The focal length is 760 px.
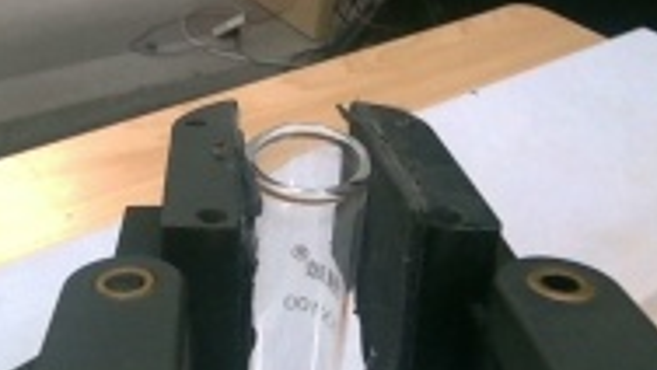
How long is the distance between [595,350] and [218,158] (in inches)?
1.88

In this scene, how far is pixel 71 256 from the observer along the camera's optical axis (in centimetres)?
32.7

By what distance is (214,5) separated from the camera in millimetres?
2114

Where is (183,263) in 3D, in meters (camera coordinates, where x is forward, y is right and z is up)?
(0.081, -0.016, -0.009)

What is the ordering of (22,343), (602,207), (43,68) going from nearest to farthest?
(22,343), (602,207), (43,68)

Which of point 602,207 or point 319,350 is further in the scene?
point 602,207

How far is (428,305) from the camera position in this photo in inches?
3.32

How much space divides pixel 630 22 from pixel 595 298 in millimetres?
1342

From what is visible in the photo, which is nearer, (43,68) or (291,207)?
(291,207)

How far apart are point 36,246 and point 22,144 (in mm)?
1217

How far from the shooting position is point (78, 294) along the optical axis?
71mm

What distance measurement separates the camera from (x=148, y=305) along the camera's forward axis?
0.070 meters

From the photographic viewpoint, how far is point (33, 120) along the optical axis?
1.541m

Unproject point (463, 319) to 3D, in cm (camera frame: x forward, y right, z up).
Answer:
(8.5, 1.4, -1.4)

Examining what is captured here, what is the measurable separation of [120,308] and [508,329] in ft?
0.120

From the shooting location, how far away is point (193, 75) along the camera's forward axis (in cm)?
177.7

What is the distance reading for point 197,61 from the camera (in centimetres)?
184.3
